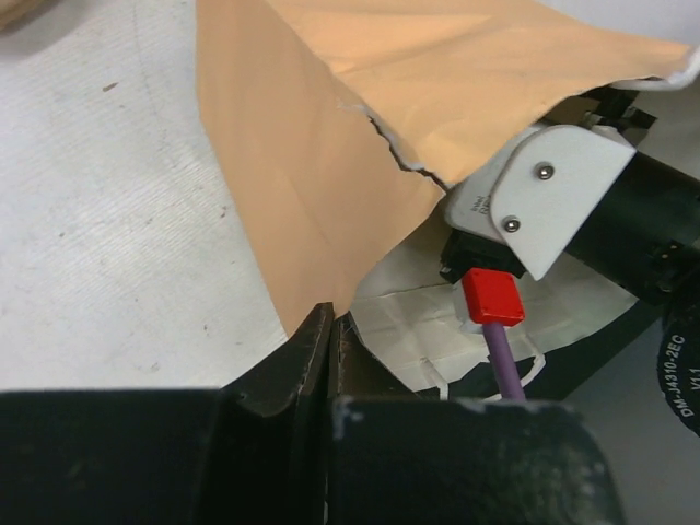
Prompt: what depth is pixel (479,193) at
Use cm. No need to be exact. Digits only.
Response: 14

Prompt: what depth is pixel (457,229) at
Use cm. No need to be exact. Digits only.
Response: 15

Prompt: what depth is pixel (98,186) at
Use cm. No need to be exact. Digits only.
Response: 34

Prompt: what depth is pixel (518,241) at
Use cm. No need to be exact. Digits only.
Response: 14

